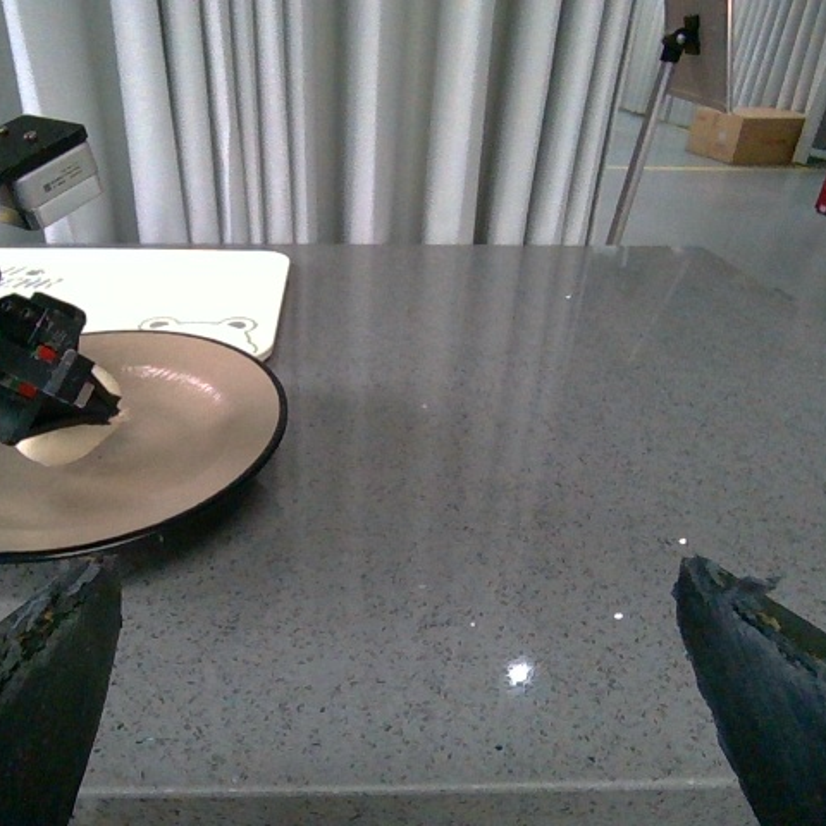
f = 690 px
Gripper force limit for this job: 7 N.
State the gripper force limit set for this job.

7 N

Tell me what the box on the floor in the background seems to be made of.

It seems to be made of brown cardboard.

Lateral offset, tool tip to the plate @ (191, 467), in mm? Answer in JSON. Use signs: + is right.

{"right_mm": -83}

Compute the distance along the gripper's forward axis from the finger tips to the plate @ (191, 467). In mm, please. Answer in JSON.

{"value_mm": 236}

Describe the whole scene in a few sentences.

A speckled grey tabletop fills most of the view, with dark gripper fingers at the lower corners. On the left, another black gripper reaches over a round beige dish with a dark rim and touches a pale object in it, and a white board with a cartoon animal outline lies behind. Pale grey curtains hang in the background, with a metal stand and a cardboard box to the right.

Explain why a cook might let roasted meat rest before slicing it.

Resting helps the meat hold on to its juices when it is cut.

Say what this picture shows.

It shows a robot gripper reaching into a round beige dish on a mostly empty speckled grey table in front of pale curtains.

